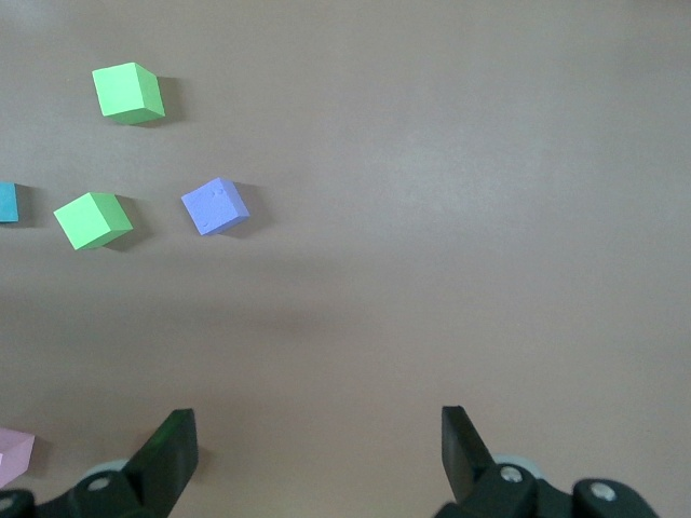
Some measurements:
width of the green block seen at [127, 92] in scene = 8.2 centimetres
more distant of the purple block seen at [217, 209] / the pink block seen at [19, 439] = the pink block
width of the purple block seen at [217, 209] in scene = 7.2 centimetres
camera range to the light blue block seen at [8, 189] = 61.9 centimetres
